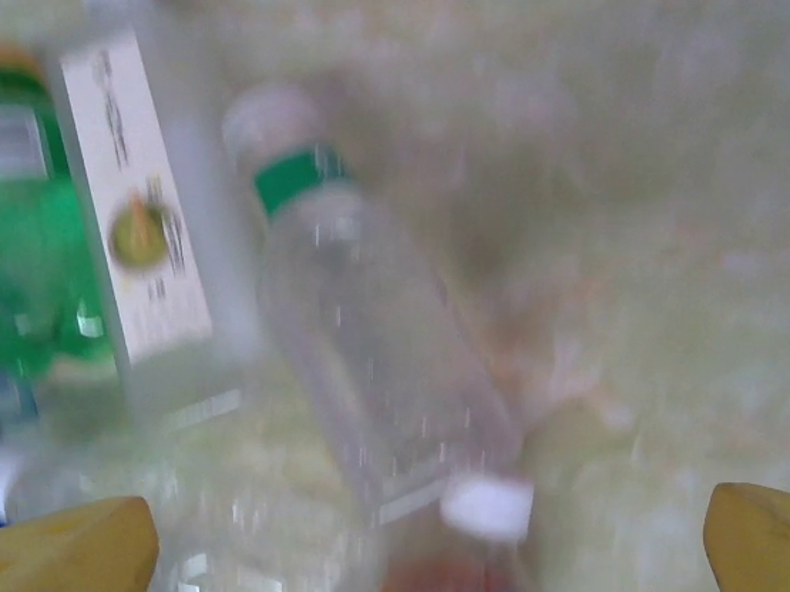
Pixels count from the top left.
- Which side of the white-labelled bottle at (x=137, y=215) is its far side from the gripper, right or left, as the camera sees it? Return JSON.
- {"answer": "left"}
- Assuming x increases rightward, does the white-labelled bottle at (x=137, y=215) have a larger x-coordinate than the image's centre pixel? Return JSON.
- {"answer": "no"}
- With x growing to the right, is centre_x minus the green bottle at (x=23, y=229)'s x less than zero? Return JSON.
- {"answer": "no"}
